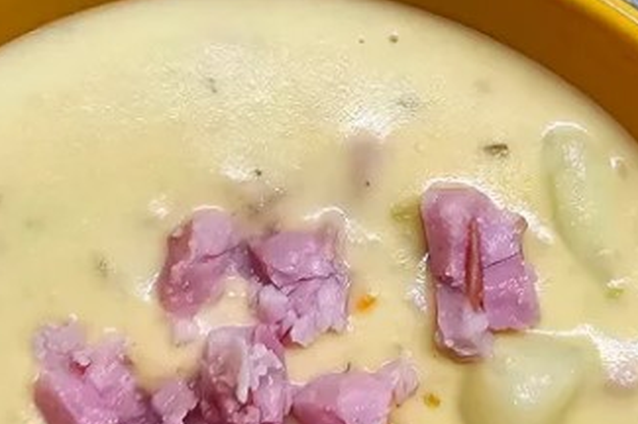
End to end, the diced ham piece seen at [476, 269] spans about 2 cm.
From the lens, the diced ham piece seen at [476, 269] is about 28 cm away.
